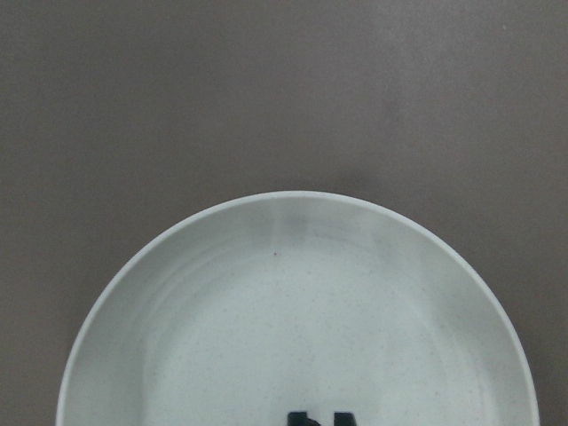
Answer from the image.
Depth of the spot at pixel 360,165 from the viewer?
(a) 3.9 inches
(b) 8.3 inches
(b)
Depth of the spot at pixel 371,342 from the viewer?
(a) 11.3 inches
(b) 7.7 inches
(b)
Depth of the spot at pixel 210,233 from the viewer?
(a) 7.4 inches
(b) 15.1 inches
(a)
Depth of the spot at pixel 22,74 from the viewer?
(a) 18.8 inches
(b) 40.3 inches
(c) 8.7 inches
(c)
Depth of the spot at pixel 102,38 from the viewer?
(a) 22.3 inches
(b) 8.8 inches
(c) 5.5 inches
(d) 14.0 inches
(b)
Depth of the spot at pixel 184,157 from the viewer?
(a) 8.4 inches
(b) 4.4 inches
(c) 2.3 inches
(d) 1.2 inches
(a)
Please tell me the depth of the spot at pixel 489,26 as seen from the camera.
(a) 16.0 inches
(b) 8.6 inches
(c) 29.7 inches
(d) 4.7 inches
(b)
